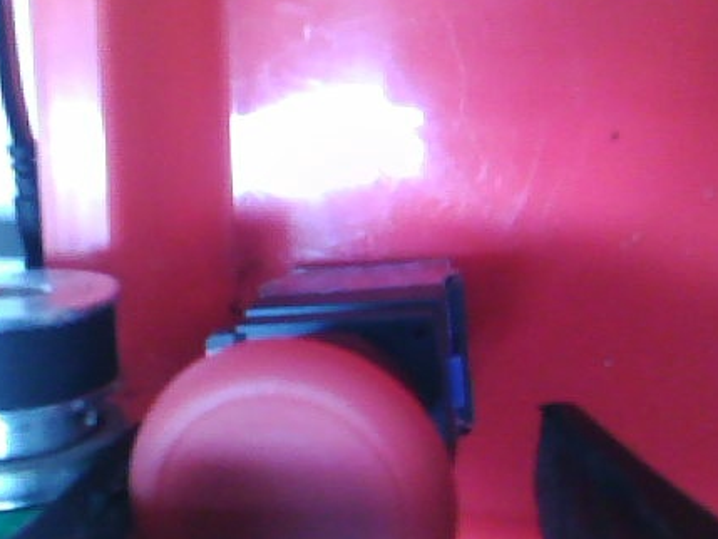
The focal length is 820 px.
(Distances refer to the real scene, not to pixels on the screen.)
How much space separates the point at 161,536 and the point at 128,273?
0.06 meters

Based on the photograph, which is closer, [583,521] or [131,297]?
[583,521]

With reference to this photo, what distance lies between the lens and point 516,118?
15.7 cm

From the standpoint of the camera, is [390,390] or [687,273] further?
[687,273]

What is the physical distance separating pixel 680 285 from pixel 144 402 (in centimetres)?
10.0

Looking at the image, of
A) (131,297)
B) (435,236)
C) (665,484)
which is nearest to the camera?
(665,484)

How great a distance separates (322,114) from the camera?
16.1 centimetres

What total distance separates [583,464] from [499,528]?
0.09m

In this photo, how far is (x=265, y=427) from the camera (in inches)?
3.61

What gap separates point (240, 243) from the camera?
0.17m

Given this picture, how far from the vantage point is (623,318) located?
0.528 feet

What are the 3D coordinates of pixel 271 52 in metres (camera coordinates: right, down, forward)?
(-0.017, -0.042, 0.160)

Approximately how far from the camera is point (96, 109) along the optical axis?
0.14 meters

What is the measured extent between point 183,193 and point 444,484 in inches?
3.23

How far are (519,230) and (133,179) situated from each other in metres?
0.07

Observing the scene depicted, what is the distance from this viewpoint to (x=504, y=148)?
0.16m

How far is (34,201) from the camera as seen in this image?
160 mm

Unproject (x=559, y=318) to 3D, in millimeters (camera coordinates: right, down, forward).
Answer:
(39, 10, 163)

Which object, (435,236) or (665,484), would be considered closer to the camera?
(665,484)

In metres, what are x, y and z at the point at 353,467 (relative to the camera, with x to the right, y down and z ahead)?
(-0.001, 0.022, 0.091)

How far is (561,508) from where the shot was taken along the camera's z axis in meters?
0.11

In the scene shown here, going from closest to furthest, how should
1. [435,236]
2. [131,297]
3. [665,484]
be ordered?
[665,484] → [131,297] → [435,236]
